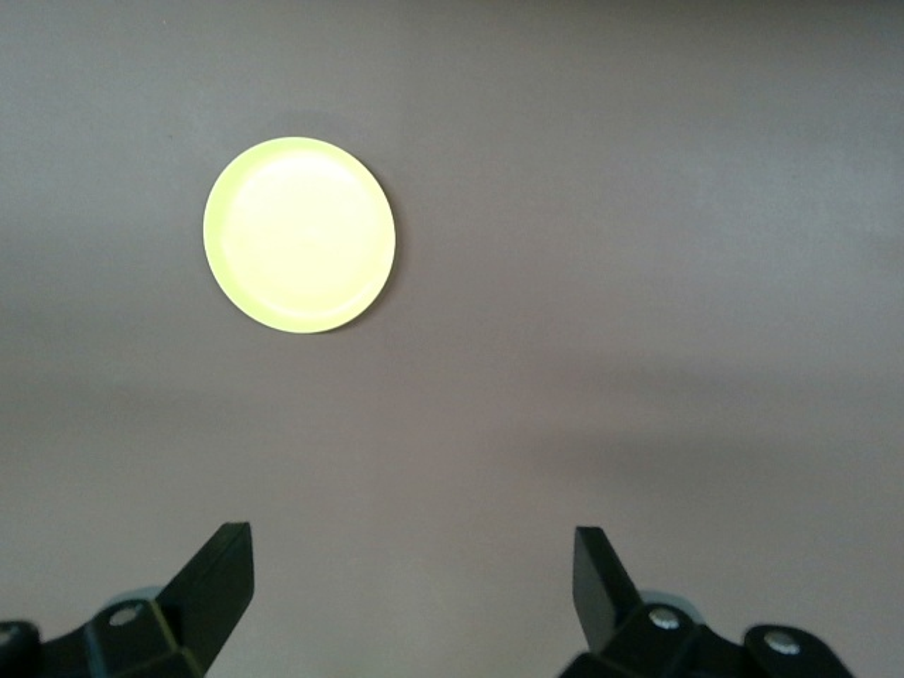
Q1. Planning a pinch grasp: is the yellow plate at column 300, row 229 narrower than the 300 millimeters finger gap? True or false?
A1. True

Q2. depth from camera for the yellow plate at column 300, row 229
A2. Estimated at 0.536 meters.

